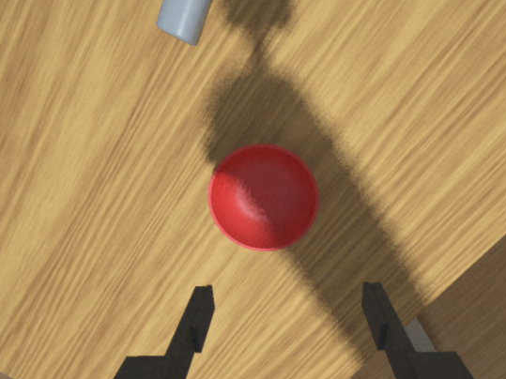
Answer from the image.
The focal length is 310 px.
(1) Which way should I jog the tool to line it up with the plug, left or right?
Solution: left
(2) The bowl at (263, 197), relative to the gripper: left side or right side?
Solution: left
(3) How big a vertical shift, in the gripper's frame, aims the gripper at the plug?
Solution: 5.5 inches up
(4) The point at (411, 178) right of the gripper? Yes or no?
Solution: yes
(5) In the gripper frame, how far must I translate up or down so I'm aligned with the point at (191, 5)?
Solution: 5.7 inches up
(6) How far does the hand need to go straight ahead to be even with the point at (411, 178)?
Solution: approx. 7.0 inches
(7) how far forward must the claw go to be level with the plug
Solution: approx. 6.3 inches
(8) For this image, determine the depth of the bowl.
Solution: approx. 12.2 inches
